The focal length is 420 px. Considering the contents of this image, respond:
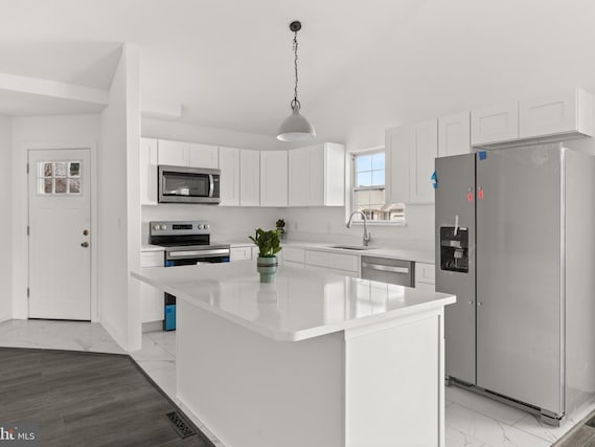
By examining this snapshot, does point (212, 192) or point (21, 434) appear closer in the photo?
point (21, 434)

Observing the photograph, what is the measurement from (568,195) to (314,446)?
211 cm

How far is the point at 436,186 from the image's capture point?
3.19 meters

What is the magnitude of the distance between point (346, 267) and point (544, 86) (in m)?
2.32

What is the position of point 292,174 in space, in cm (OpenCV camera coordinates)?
(-7, -65, 551)

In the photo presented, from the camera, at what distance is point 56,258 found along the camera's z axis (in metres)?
5.00

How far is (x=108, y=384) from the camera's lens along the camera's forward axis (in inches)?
124

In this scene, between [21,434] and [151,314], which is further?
[151,314]

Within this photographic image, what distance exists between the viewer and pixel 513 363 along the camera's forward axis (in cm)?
271

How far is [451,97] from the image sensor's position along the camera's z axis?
3.95 m

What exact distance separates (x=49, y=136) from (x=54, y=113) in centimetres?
30

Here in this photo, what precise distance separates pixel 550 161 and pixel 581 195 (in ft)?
1.23

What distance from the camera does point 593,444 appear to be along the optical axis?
2.31 m

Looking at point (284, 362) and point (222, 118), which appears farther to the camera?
point (222, 118)

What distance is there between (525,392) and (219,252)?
10.7ft

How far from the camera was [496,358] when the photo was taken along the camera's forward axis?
2.80 metres

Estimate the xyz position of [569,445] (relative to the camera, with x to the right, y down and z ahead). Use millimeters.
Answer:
(1510, 1230, 2299)

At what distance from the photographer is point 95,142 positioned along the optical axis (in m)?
4.95

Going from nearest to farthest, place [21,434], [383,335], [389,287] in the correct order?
[383,335] < [389,287] < [21,434]

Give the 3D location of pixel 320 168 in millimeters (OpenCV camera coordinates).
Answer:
(284, -680, 5111)

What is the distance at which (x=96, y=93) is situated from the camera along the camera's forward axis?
14.6 feet

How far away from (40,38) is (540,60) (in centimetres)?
403

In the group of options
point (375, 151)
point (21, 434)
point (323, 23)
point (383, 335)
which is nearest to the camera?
point (383, 335)
